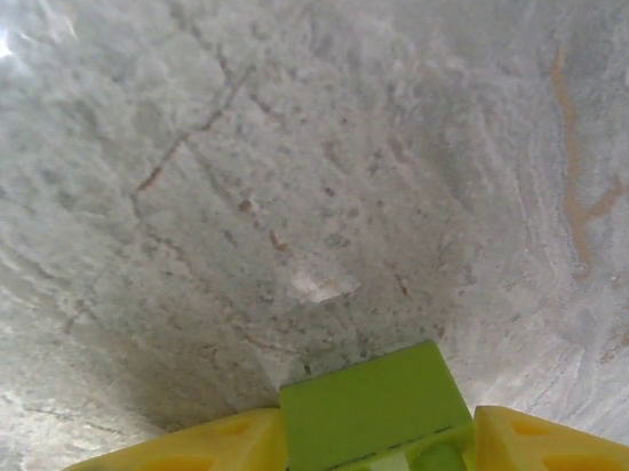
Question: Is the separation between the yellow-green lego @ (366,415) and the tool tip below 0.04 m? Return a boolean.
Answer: true

